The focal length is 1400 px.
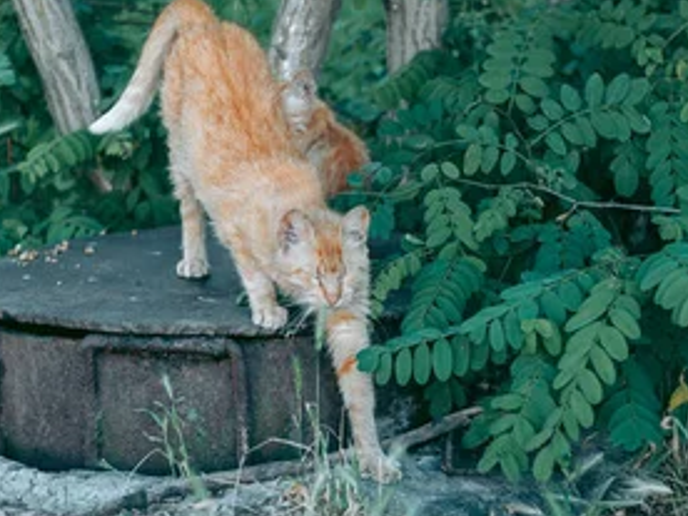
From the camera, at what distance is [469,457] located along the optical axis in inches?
176

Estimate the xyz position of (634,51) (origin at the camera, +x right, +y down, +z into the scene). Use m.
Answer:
(0.99, -0.70, 4.79)

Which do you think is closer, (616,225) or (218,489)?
(218,489)

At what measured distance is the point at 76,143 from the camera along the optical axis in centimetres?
546

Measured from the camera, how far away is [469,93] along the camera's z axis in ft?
15.7

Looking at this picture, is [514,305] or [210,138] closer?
[514,305]

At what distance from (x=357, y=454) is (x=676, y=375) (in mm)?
1073

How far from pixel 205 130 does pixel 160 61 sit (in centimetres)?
53

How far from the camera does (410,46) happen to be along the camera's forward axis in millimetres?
5636

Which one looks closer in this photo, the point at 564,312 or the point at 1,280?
the point at 564,312

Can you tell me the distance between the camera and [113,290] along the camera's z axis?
4.53m

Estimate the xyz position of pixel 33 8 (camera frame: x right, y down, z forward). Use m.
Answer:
(-1.24, -0.99, 5.61)

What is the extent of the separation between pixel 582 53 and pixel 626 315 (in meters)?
1.69

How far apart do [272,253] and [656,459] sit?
1.32 meters

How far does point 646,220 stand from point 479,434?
1.35 meters

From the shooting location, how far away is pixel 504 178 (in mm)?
4649

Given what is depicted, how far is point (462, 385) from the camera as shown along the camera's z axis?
14.9ft

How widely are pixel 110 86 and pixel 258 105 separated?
123cm

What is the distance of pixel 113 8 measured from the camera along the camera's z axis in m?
6.34

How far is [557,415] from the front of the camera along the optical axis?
382 centimetres

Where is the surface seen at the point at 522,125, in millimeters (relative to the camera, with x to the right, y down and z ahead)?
(617, -457, 4873)
